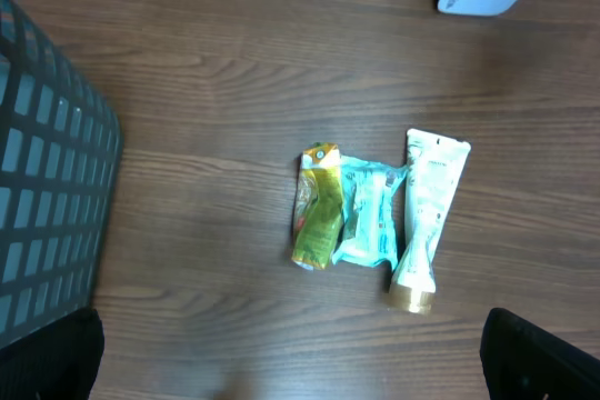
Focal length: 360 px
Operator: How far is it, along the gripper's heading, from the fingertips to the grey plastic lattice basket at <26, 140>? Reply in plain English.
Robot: 15.2 cm along the approach axis.
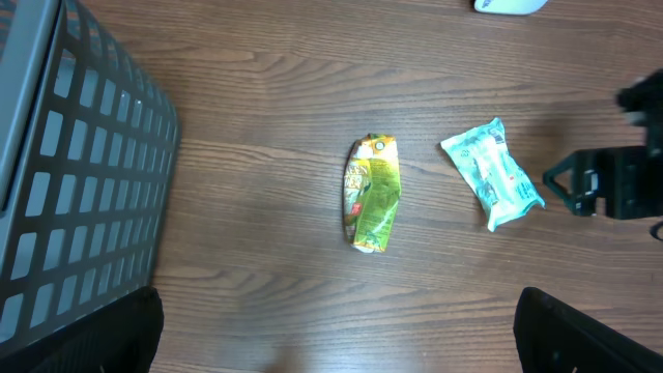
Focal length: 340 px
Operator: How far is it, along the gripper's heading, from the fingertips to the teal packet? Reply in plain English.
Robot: 31.6 cm along the approach axis.
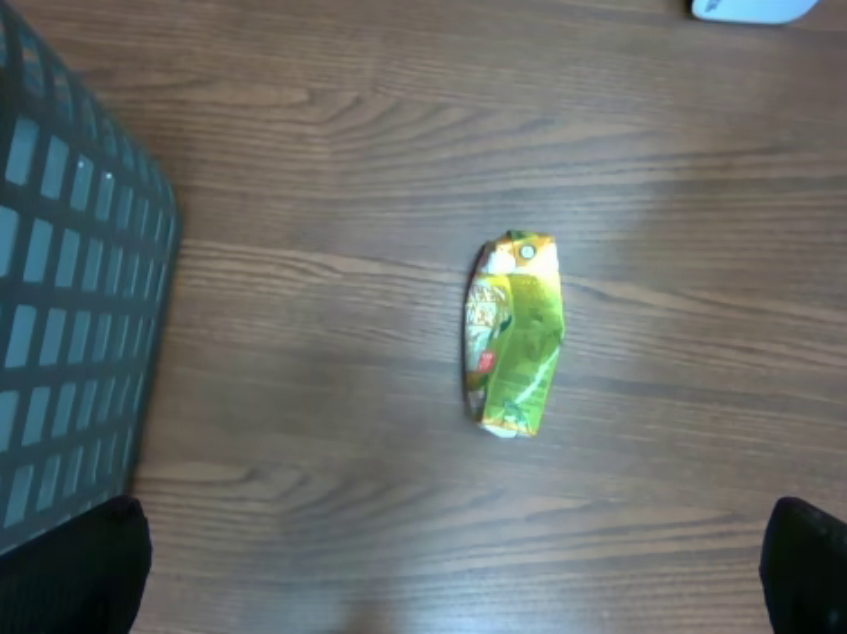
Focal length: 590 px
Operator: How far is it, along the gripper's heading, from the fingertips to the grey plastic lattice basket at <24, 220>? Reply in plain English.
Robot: 15.3 cm along the approach axis.
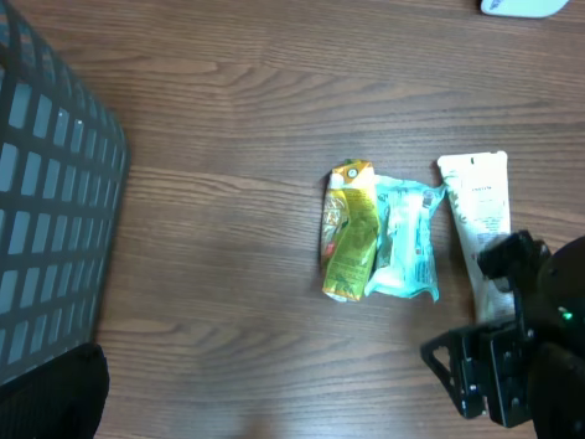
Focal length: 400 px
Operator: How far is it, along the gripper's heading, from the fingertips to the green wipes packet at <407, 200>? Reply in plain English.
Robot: 30.2 cm along the approach axis.
